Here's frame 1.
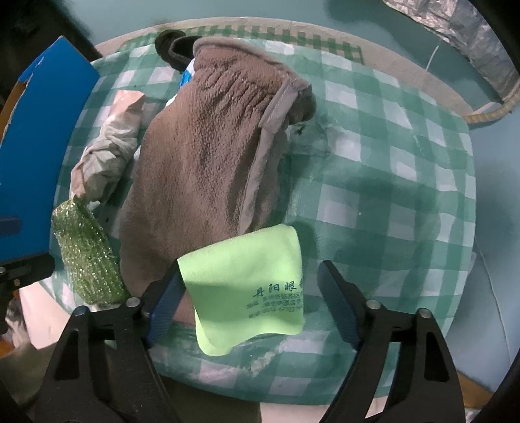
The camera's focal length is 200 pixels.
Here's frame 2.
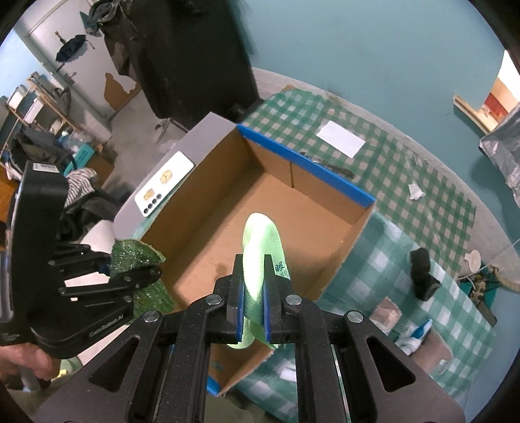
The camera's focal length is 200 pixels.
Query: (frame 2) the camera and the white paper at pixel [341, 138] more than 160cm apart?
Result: no
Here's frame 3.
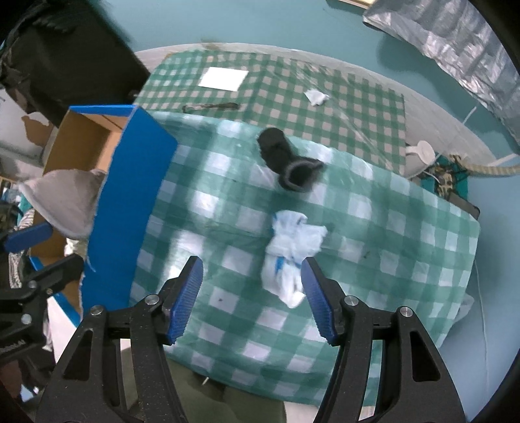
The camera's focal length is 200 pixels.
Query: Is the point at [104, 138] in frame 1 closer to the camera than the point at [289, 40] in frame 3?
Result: yes
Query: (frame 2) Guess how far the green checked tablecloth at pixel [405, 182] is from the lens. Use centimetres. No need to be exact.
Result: 62cm
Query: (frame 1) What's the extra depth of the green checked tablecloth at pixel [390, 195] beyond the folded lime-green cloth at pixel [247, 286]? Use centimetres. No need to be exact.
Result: 4cm
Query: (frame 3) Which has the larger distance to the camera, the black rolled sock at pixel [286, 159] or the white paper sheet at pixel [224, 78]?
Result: the white paper sheet
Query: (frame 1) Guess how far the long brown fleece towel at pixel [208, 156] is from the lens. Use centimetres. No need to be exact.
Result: 10cm
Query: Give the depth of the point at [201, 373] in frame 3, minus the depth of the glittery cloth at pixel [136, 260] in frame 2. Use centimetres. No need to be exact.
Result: 9cm
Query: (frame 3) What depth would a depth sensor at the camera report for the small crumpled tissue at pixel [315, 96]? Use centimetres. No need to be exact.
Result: 61cm
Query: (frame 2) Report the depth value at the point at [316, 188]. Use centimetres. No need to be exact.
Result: 29cm
